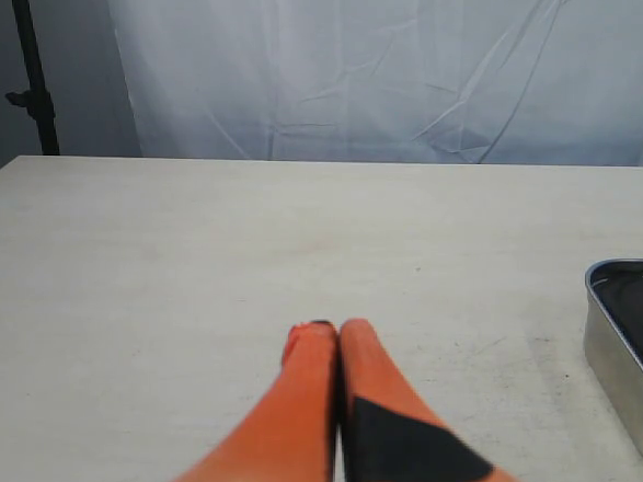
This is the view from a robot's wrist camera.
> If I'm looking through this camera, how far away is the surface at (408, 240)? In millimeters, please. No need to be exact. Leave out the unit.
528
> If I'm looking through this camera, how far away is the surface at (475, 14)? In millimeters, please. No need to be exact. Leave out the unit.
652
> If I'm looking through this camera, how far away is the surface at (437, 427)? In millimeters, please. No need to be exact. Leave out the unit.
77
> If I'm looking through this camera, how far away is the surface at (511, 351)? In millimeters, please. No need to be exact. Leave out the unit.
399
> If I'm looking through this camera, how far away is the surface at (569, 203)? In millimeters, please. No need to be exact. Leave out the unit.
593
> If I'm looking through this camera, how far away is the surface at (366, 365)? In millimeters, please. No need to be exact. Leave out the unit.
95
